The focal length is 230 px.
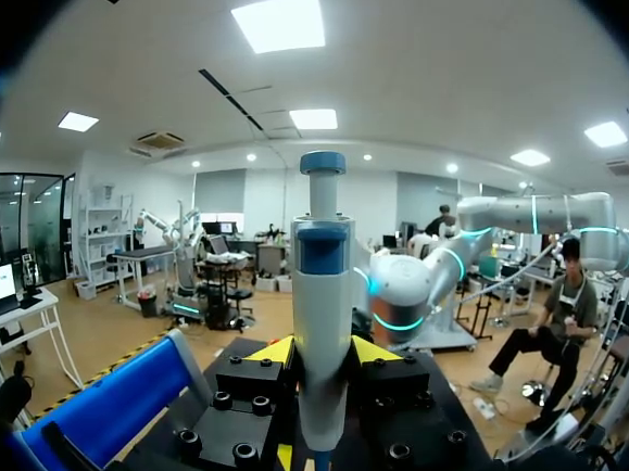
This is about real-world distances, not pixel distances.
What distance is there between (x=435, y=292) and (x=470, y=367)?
1869mm

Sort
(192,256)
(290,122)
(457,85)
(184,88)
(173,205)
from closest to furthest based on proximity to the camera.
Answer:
(457,85) < (184,88) < (192,256) < (290,122) < (173,205)

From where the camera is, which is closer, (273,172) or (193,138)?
(193,138)

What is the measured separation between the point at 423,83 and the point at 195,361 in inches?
100.42

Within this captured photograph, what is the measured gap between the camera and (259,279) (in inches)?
142.64

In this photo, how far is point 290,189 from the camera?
541.8cm

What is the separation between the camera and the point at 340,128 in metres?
3.236

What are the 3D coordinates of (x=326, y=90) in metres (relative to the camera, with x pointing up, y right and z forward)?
(1.585, 0.118, 2.155)

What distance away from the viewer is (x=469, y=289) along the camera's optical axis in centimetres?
391.9

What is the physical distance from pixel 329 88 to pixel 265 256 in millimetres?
2868

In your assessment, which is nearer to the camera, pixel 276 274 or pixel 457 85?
pixel 457 85

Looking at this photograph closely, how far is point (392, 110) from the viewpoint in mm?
2450

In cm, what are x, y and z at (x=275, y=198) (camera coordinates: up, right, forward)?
(90.6, -93.8, 546.0)

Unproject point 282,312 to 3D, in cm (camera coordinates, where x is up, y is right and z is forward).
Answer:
(-99.4, -41.5, 287.5)

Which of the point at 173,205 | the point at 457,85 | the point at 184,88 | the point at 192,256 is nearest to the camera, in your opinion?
the point at 457,85

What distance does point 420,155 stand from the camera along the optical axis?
3.756 m

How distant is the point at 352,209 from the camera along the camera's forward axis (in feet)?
17.331

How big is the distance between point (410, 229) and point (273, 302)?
352.3 centimetres

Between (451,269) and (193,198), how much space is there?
21.274ft

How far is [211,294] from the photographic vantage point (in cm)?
241.8

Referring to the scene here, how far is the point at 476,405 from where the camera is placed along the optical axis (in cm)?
97.3

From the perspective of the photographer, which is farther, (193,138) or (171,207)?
(171,207)

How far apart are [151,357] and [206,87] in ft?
8.603
